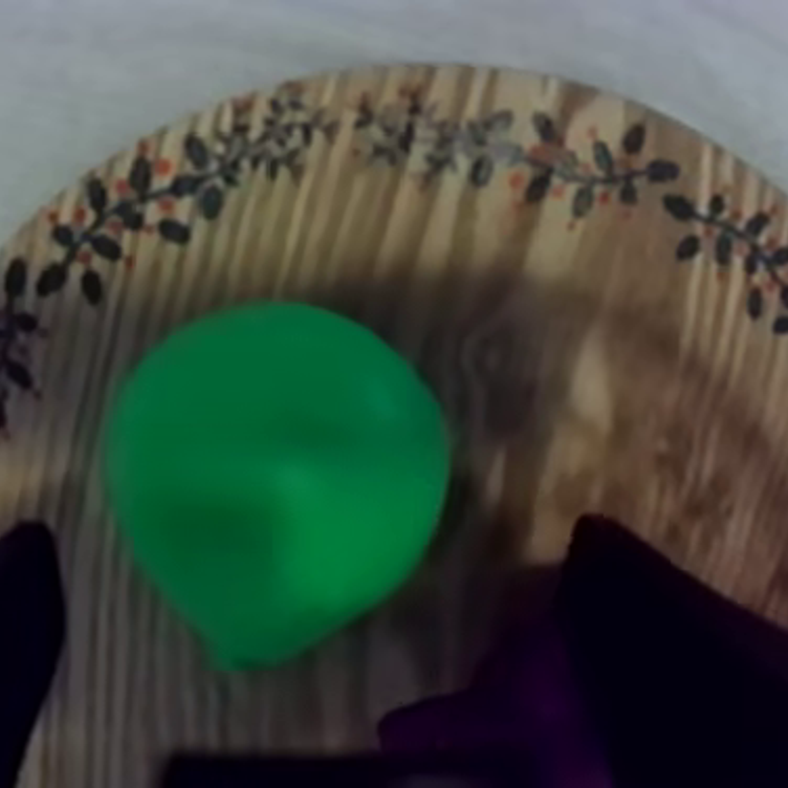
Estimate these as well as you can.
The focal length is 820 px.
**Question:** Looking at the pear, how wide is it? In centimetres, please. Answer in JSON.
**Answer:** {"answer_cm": 6.7}

